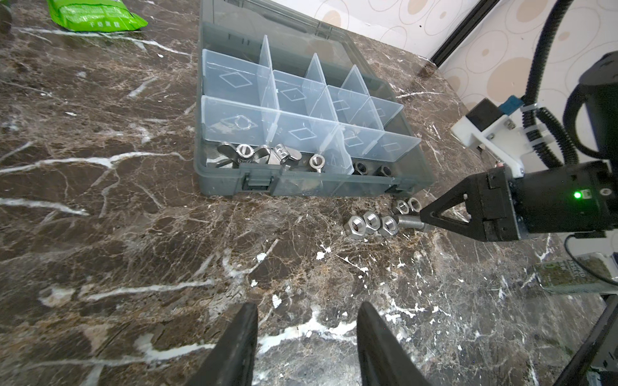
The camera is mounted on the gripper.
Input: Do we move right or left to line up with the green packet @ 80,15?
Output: left
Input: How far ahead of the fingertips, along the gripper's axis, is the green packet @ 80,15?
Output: 228 millimetres
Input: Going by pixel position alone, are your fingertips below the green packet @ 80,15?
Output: yes
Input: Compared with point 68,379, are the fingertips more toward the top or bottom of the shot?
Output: top
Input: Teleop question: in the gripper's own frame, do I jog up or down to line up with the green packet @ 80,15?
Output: up
